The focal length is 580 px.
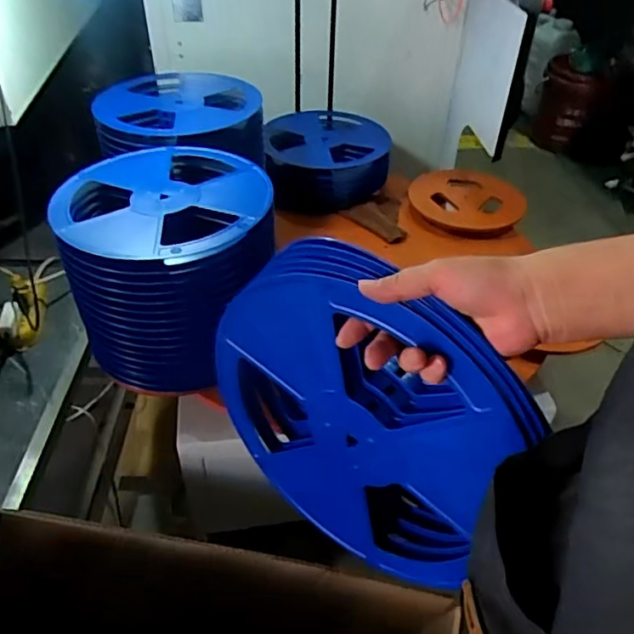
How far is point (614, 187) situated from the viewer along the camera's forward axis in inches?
99.36

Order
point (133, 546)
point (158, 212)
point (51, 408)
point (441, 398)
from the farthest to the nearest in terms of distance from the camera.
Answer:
1. point (51, 408)
2. point (158, 212)
3. point (133, 546)
4. point (441, 398)

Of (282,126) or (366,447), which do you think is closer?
(366,447)

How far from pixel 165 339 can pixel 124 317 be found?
0.07m

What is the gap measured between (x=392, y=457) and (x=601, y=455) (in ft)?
0.82

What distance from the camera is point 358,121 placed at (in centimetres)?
151.9

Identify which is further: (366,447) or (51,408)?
(51,408)

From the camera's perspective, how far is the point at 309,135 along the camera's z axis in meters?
1.45

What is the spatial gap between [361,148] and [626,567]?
1.28 meters

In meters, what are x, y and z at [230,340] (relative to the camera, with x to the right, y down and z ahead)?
(-0.081, 0.022, 0.548)

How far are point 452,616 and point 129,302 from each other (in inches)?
23.07

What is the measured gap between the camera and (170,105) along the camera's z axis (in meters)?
1.14

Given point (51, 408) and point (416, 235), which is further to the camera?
point (416, 235)

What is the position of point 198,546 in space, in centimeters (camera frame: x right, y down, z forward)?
(-13.5, 26.2, 66.1)

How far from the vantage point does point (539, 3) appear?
4.074 ft

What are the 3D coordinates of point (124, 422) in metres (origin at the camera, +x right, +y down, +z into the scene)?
(-0.476, 0.262, 1.438)

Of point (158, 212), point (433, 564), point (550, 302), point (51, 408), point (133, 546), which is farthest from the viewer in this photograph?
point (51, 408)

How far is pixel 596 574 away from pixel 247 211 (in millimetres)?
707

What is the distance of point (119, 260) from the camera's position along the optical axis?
0.76 metres

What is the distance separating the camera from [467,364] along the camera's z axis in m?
0.40

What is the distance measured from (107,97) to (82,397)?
0.78 m

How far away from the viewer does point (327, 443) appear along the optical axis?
0.54 metres

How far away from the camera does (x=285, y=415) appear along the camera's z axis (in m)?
0.62
